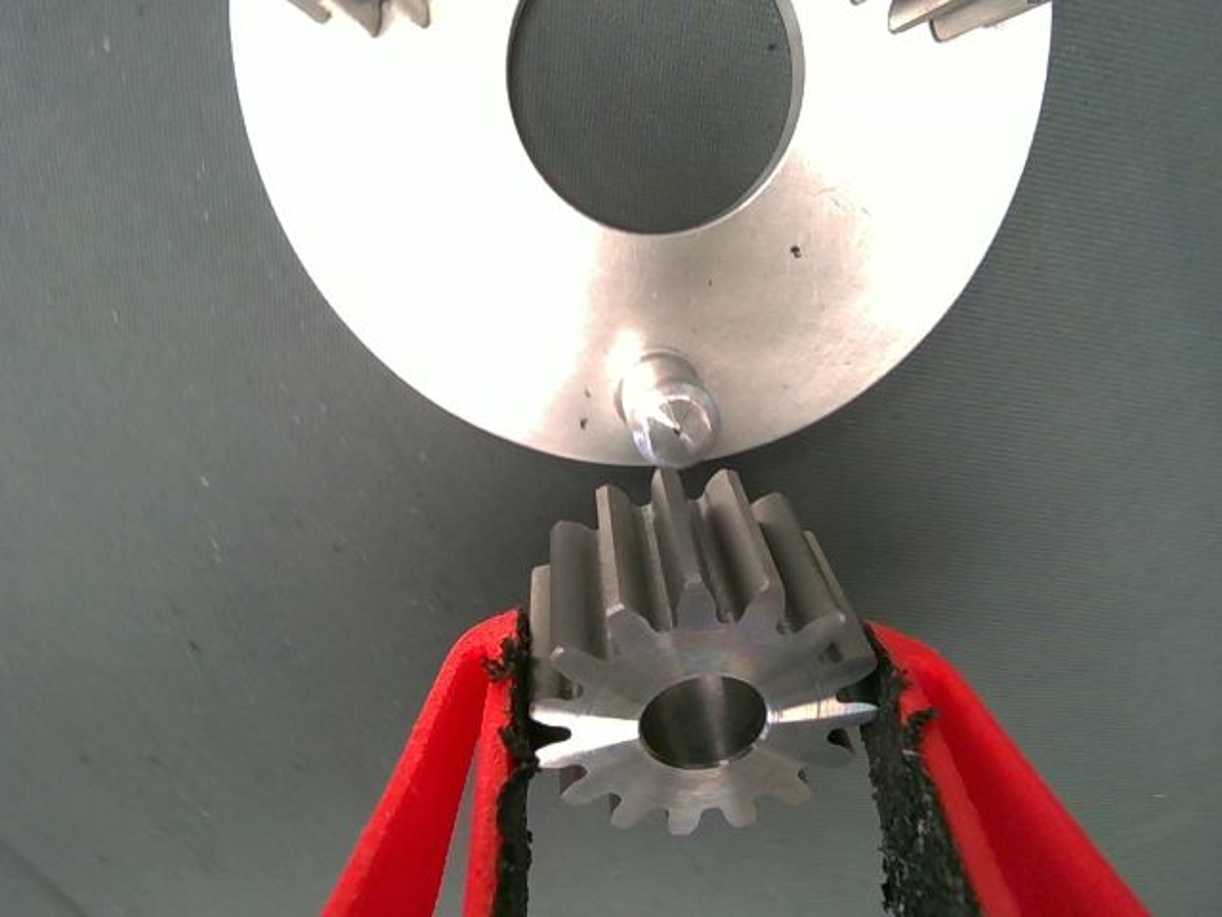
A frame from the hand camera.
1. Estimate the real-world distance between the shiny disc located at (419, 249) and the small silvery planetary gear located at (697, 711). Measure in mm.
89
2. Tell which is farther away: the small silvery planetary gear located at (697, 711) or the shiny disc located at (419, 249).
shiny disc
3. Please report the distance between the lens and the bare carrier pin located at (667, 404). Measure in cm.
12.0
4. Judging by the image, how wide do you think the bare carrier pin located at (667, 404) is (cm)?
1.4
